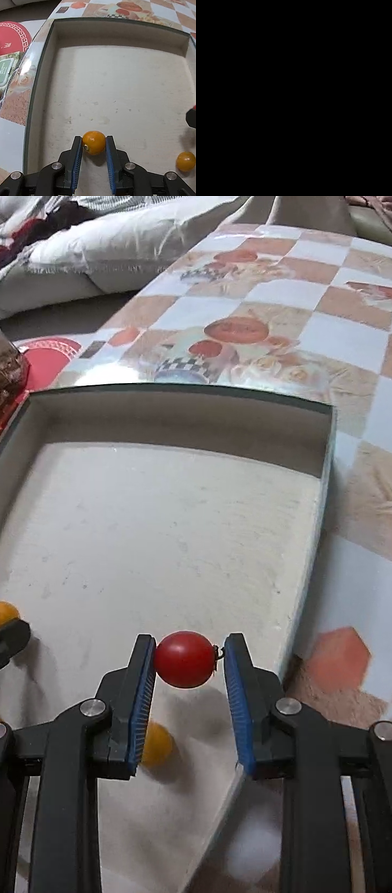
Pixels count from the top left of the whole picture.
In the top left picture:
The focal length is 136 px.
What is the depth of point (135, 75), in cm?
16.1
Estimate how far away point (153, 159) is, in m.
0.128
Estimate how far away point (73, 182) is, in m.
0.071
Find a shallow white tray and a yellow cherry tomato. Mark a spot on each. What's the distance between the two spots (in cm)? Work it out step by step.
Shallow white tray: at (121, 87), depth ≈ 15.6 cm
Yellow cherry tomato: at (94, 145), depth ≈ 11.2 cm
Offset across the image ≈ 6.4 cm
Depth offset = 15.6 - 11.2 = 4.4 cm
Total distance = √(offset across the image² + depth offset²) = √(6.4² + 4.4²) = 7.8 cm
